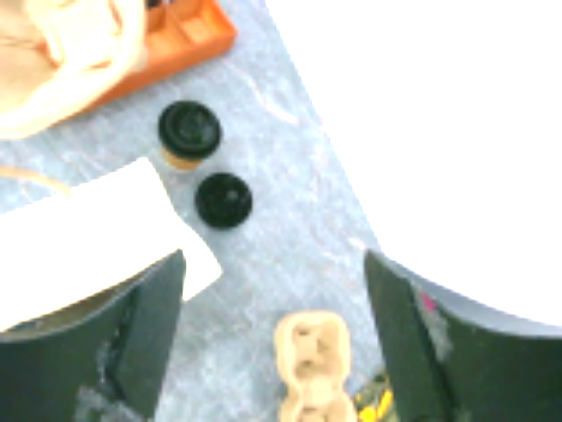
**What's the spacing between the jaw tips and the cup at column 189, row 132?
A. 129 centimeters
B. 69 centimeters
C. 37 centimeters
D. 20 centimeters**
C. 37 centimeters

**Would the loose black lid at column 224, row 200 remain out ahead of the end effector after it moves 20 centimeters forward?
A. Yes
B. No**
A. Yes

